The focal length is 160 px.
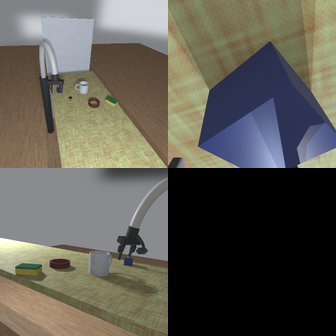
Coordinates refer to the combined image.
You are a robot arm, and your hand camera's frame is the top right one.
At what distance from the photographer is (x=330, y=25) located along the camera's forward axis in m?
0.070

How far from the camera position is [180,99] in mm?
86

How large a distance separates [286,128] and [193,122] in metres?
0.065

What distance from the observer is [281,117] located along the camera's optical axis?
0.052 meters

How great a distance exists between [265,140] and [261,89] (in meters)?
0.020

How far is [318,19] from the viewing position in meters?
0.068

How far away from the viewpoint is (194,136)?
0.345 feet

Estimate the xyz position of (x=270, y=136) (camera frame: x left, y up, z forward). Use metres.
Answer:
(-0.006, -0.019, 0.057)

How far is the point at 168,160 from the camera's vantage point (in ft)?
5.389

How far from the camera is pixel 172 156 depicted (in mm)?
1611

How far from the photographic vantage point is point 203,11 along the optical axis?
0.201 ft

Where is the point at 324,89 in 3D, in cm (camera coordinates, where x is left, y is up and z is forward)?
(-4.1, -0.3, 9.1)

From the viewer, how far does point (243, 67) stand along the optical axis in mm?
73

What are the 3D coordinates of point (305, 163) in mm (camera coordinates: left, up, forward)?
(-47, -70, 140)
